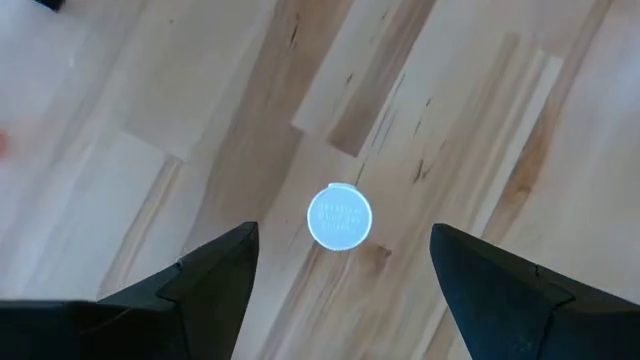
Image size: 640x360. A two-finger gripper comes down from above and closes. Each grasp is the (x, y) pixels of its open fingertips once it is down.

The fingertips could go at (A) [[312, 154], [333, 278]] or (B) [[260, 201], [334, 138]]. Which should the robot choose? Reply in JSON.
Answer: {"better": "A", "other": "misses"}

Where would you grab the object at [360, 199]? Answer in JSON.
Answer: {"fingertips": [[300, 246], [373, 181]]}

